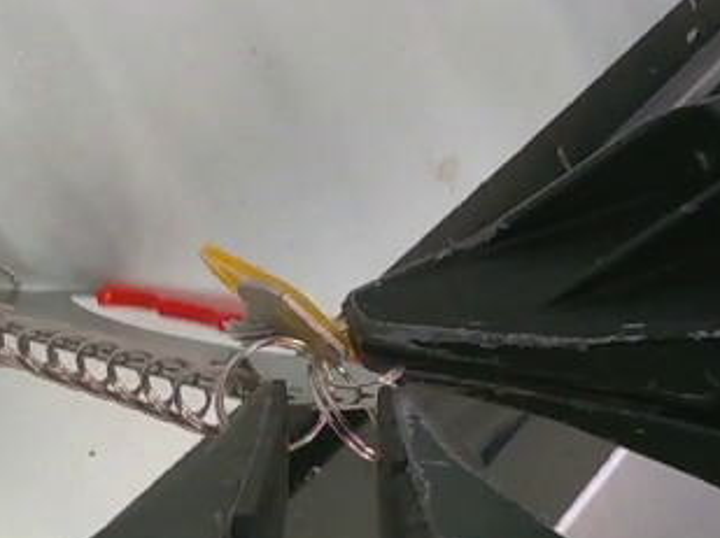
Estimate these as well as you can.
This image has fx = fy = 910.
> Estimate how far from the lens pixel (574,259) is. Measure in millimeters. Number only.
168
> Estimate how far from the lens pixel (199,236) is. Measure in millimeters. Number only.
312
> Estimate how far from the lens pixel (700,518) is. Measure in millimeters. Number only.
509
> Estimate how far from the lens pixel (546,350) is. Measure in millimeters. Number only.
152
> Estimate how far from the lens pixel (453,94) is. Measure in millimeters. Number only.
379
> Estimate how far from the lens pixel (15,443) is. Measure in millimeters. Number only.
277
